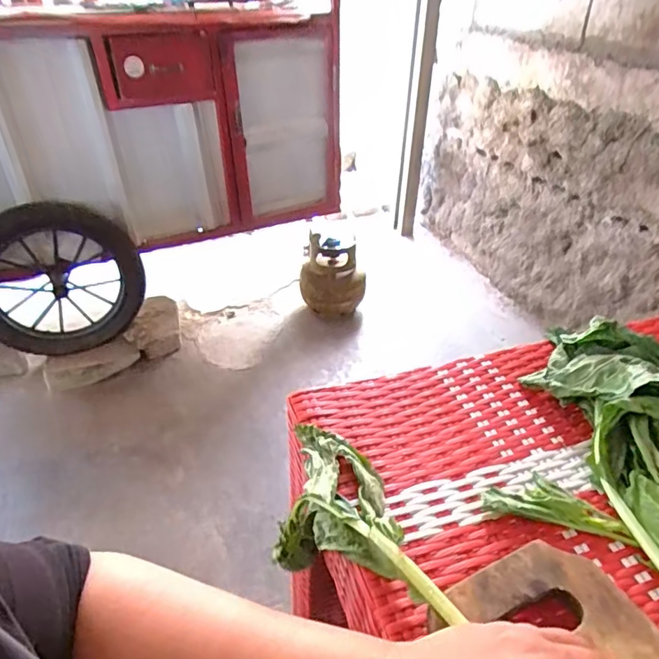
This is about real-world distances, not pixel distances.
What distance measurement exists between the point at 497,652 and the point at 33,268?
1.540 meters

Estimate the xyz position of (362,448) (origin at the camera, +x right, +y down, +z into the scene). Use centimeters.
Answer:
(3.0, 10.8, 46.2)

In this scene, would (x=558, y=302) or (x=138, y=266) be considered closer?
(x=138, y=266)

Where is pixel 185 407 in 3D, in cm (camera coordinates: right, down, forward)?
(-44.4, 24.2, 158.6)

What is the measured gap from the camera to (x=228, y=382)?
164.7cm

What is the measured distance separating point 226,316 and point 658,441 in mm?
1601

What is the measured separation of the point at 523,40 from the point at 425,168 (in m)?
0.762

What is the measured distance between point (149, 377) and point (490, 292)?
4.530 ft

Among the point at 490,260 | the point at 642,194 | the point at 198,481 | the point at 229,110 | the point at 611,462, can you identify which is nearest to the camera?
the point at 611,462

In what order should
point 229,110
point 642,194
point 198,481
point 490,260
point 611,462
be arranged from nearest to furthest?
point 611,462 < point 198,481 < point 642,194 < point 229,110 < point 490,260

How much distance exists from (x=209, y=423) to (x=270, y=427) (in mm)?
202

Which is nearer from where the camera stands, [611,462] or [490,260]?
[611,462]

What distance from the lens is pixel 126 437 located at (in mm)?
1474

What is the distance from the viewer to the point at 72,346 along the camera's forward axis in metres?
1.554

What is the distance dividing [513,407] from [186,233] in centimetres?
138.7

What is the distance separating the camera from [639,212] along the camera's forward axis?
1489 millimetres

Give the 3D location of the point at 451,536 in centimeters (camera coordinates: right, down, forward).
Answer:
(9.4, 16.0, 39.2)

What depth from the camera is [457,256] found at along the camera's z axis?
2.343 metres

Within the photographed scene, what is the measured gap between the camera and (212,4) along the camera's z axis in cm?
165.7

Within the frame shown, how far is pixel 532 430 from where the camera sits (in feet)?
1.602

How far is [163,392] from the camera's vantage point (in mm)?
1598

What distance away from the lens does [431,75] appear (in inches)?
90.51

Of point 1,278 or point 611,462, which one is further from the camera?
point 1,278
